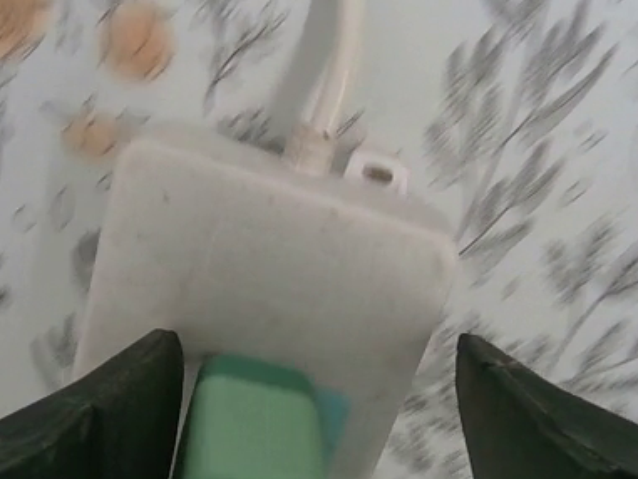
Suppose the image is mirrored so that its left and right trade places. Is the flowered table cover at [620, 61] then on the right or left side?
left
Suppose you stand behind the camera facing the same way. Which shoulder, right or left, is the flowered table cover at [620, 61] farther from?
left
